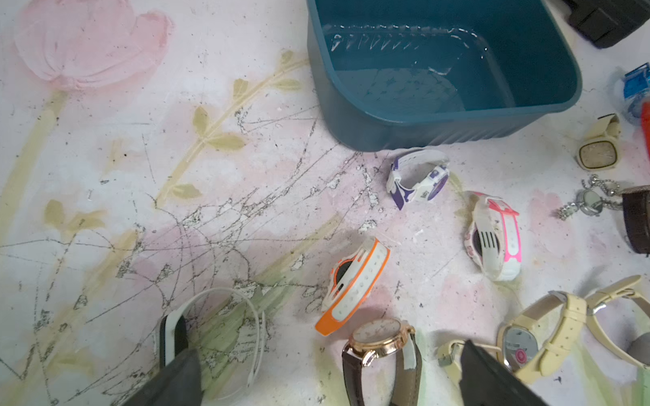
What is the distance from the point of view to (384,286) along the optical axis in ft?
0.707

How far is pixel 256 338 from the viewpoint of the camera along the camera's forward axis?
0.568ft

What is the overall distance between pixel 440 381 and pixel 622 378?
0.588 ft

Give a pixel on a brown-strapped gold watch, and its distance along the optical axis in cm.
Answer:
(378, 343), 16.8 cm

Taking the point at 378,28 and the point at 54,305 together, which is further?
the point at 378,28

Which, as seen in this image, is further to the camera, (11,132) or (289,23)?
(289,23)

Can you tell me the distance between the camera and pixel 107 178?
201 millimetres

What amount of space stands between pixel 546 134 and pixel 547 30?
3.95 inches

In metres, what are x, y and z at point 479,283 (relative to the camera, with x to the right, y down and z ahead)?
(0.135, 0.066, 0.233)

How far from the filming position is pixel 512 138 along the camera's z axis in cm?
29.4

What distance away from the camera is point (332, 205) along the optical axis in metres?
0.228

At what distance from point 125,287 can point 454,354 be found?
0.763 ft

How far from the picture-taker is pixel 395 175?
0.222m

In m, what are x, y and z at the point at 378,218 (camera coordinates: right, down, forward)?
(0.046, 0.013, 0.233)

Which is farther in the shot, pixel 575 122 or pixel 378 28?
pixel 575 122

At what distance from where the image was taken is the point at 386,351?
0.164 metres

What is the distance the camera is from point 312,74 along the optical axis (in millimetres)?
264

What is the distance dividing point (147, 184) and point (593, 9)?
1.823 feet
